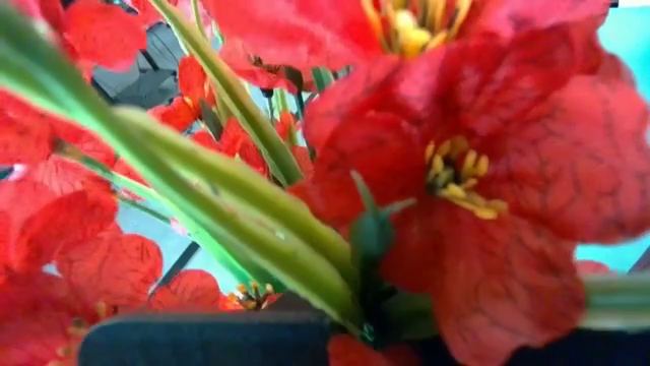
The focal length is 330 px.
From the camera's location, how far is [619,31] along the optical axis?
43.1cm

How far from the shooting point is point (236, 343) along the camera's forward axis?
0.118 ft

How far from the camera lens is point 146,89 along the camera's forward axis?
2.854 meters
